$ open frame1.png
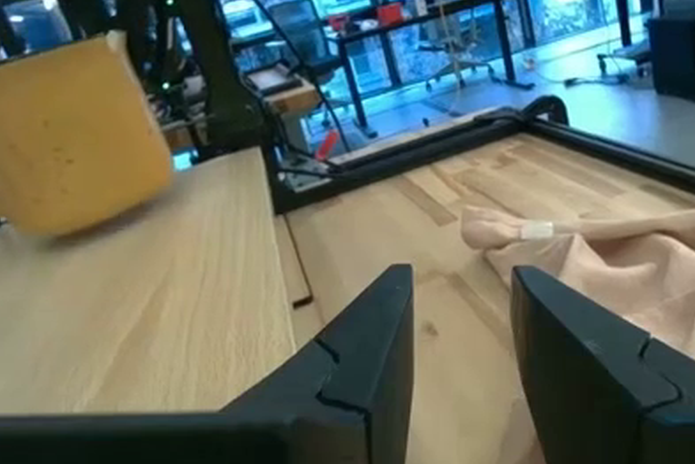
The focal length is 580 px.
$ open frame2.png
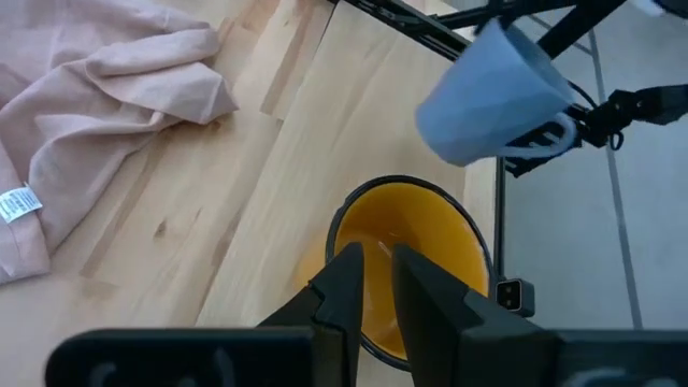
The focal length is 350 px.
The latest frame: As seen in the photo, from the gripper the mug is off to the right.
